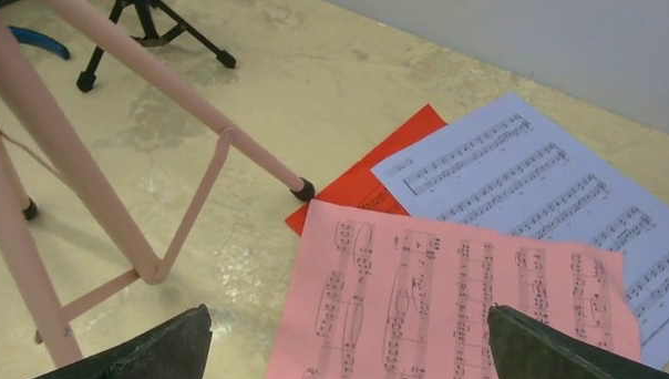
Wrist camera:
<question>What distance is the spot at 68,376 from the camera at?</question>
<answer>0.088 m</answer>
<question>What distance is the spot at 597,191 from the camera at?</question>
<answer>0.473 m</answer>
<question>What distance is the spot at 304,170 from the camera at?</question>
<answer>0.487 m</answer>
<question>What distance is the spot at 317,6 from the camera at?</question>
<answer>0.642 m</answer>
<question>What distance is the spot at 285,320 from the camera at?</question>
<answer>0.399 m</answer>
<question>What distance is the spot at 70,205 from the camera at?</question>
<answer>0.461 m</answer>
